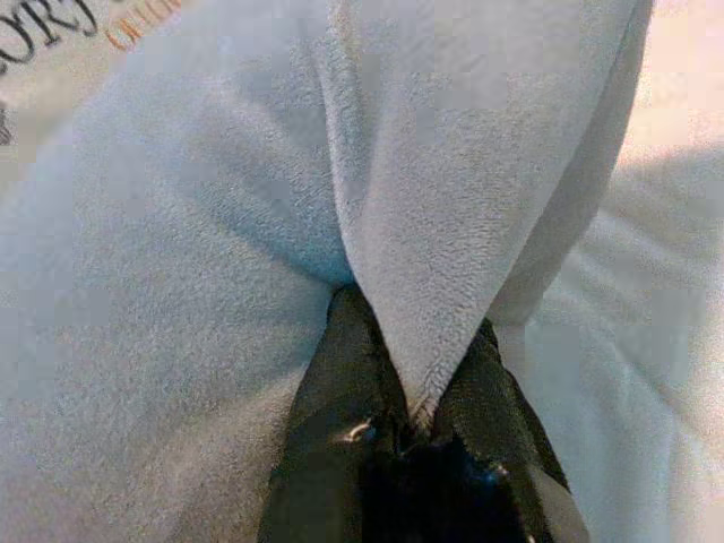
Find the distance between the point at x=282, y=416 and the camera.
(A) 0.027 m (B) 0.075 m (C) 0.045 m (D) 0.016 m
B
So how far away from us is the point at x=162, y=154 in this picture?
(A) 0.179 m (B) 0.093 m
B
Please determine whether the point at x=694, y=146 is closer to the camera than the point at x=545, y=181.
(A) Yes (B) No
B
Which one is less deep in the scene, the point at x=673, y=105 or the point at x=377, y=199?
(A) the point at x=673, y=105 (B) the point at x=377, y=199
B
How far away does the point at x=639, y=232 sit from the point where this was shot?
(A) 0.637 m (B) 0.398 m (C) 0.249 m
C
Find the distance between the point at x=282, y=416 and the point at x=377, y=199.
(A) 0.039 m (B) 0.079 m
A
